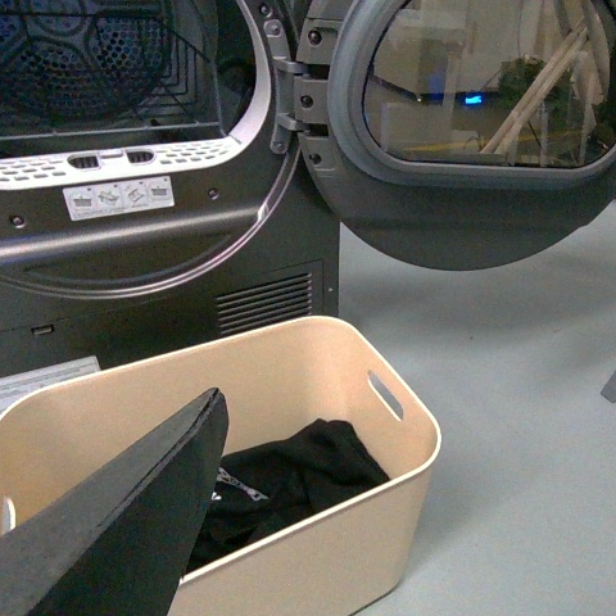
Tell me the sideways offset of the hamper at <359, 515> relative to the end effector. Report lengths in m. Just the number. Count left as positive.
0.029
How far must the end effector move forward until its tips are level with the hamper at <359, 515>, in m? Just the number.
0.199
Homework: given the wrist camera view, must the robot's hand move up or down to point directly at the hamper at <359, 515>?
down
